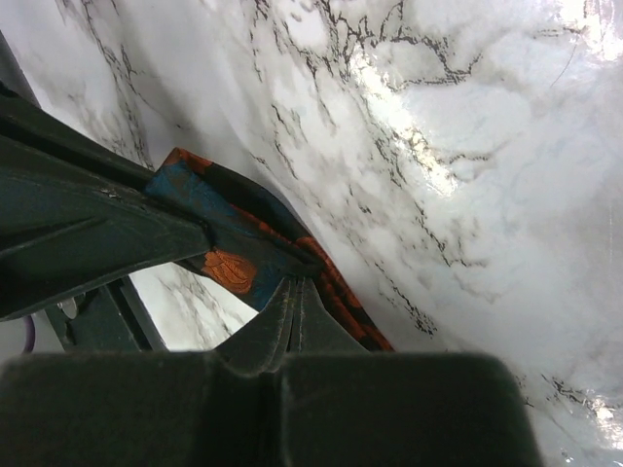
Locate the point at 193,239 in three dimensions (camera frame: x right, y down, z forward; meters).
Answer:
(-0.044, 0.002, 0.139)

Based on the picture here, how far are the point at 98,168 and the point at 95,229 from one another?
0.021 meters

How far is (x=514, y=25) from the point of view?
0.318 feet

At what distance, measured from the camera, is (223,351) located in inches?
3.11

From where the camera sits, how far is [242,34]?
14.7 centimetres

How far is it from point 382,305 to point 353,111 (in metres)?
0.070

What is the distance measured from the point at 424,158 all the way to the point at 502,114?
0.025 m

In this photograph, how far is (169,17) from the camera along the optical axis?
167 mm

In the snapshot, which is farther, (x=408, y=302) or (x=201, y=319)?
(x=201, y=319)

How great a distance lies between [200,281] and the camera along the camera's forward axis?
20.3cm

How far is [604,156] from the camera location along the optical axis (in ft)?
0.306

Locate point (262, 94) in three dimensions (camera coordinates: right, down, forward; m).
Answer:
(-0.020, -0.055, 0.148)

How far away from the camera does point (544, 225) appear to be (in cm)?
10.4

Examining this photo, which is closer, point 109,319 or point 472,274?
point 472,274

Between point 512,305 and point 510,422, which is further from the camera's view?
point 512,305

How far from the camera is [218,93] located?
161mm

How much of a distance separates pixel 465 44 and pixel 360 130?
1.56 inches

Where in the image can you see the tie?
(233, 242)
